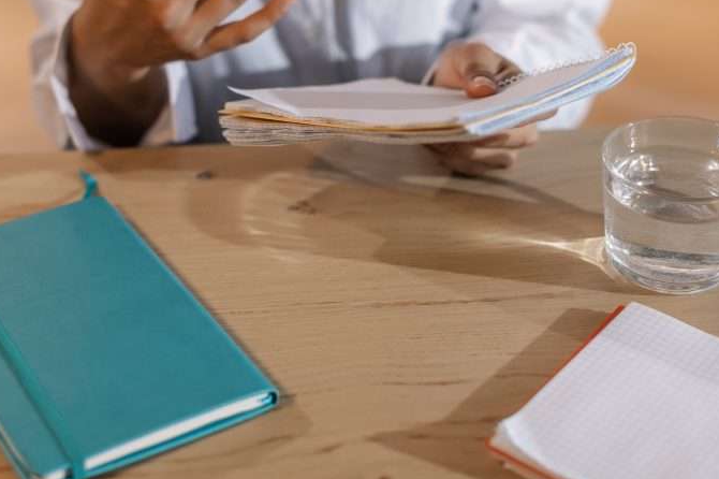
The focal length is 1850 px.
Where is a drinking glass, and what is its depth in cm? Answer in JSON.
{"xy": [679, 201], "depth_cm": 85.9}
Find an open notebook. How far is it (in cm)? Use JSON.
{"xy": [413, 106], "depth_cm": 91.2}
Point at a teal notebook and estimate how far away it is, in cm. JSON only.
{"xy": [78, 342], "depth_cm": 82.3}
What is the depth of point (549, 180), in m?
0.953
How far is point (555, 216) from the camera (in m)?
0.922
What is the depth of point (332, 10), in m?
1.155
